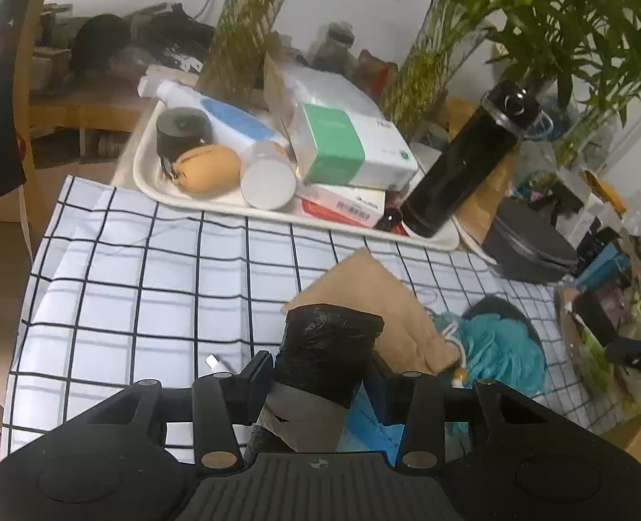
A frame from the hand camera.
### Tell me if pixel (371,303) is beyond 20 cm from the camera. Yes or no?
yes

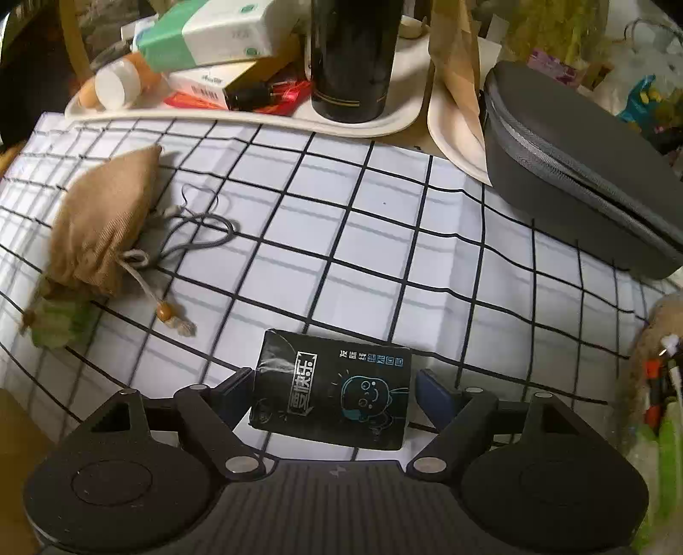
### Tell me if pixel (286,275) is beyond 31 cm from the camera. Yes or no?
no

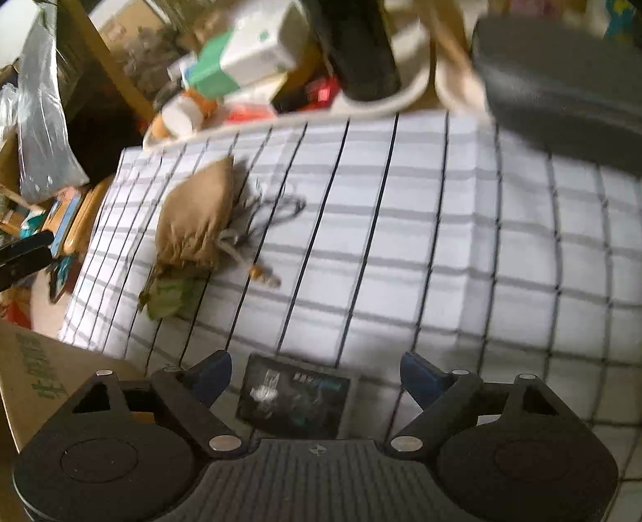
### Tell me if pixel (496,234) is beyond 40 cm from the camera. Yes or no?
no

